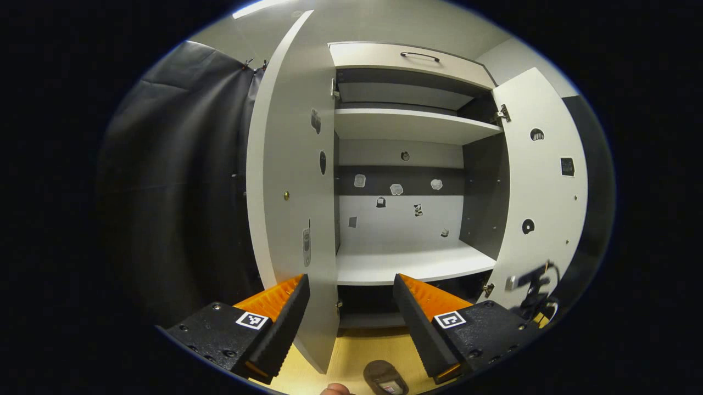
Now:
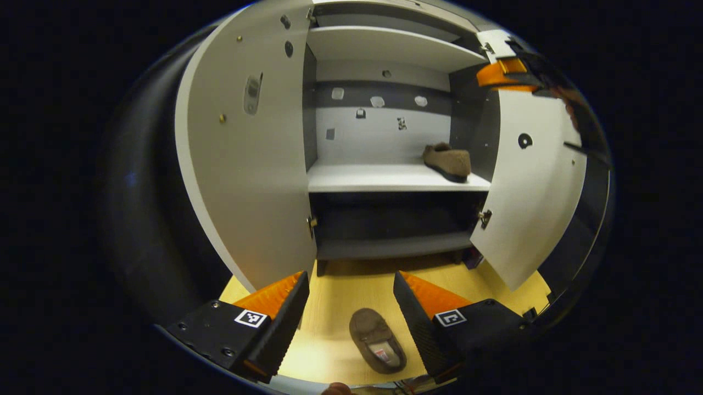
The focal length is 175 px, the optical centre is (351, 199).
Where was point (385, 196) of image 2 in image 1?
hidden
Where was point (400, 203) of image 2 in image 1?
hidden
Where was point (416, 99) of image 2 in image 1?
[432, 182]
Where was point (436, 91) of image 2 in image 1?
[450, 170]
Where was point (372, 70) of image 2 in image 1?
[391, 153]
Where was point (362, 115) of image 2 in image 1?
[382, 204]
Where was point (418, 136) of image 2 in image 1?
[432, 222]
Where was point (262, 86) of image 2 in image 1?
[312, 232]
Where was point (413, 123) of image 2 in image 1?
[428, 208]
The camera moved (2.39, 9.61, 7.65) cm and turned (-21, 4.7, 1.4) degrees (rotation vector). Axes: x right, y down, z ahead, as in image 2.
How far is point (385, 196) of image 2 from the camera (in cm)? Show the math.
Same point in image 1: hidden, so can't triangulate
Estimated depth ≈ 63.1 cm
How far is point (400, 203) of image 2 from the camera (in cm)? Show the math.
Same point in image 1: hidden, so can't triangulate
Estimated depth ≈ 63.9 cm
